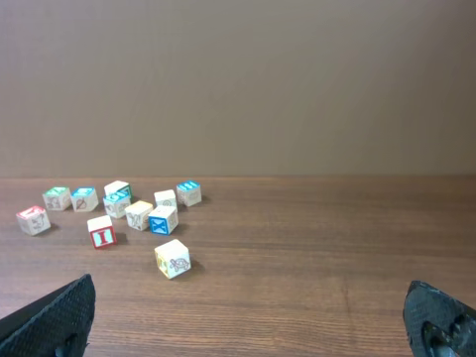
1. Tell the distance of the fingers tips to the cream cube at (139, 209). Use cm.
41.0
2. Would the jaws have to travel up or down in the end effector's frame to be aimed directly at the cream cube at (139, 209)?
down
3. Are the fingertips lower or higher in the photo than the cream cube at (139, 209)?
lower
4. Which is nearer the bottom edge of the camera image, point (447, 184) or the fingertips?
the fingertips
